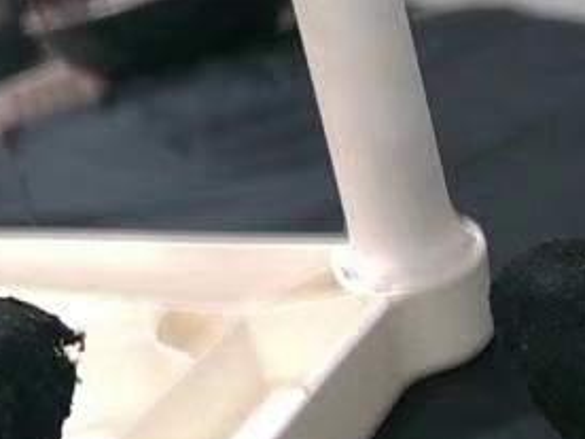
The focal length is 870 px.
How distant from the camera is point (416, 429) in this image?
0.935 feet

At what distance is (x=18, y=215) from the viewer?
0.620 m

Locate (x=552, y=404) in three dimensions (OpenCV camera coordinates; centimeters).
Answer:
(2.9, 2.0, 9.6)

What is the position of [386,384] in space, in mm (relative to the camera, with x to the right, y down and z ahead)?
(32, 57, 295)

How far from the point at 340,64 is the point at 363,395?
0.371 ft

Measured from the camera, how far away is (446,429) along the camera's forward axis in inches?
11.07

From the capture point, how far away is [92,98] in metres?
0.943

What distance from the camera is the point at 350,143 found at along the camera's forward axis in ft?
1.014

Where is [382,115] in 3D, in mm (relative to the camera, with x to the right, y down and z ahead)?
(31, -36, 304)

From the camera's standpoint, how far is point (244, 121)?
0.692 metres

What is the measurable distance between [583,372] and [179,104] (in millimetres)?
742

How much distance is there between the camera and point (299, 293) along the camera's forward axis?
0.341 m

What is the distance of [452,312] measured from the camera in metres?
0.304

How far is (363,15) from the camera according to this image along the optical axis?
296mm
